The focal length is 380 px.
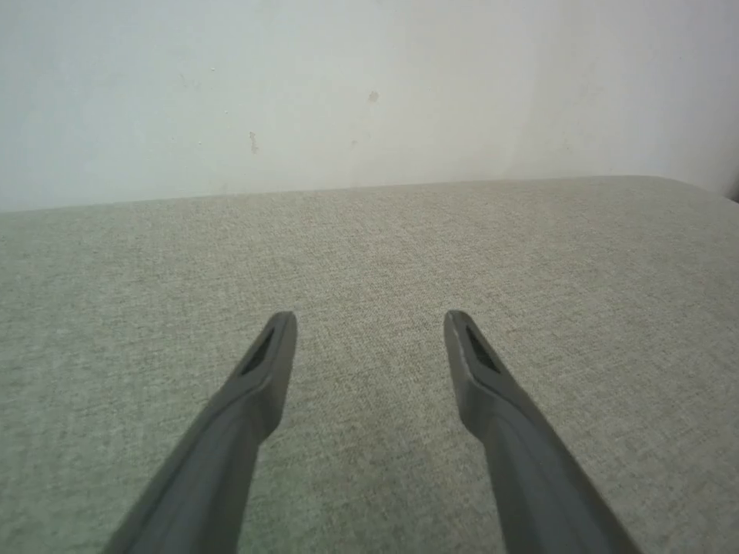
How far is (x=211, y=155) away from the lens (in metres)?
0.377

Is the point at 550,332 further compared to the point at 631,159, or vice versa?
the point at 631,159

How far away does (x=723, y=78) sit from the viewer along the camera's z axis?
578 mm

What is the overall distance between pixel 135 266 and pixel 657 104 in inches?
28.40

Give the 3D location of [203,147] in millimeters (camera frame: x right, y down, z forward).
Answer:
(-160, -126, 370)

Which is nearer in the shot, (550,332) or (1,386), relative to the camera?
(1,386)

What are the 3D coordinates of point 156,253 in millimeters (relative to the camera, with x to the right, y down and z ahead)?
(-111, -12, 202)

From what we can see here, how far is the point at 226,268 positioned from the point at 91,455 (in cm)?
9.9

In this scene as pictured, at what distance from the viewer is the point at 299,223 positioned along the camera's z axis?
0.242 metres

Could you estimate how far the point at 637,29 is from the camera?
46.0 cm

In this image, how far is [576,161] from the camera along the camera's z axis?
1.878 ft

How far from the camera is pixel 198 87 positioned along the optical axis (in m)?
0.337

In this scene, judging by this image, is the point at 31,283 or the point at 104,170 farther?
the point at 104,170

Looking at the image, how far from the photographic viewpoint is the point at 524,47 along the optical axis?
16.65 inches

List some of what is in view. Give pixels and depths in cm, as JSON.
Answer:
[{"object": "white wall", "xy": [355, 92], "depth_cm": 38.8}]

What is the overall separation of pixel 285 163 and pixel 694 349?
0.374 meters

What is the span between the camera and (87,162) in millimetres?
342

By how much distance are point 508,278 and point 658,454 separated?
10.1 centimetres
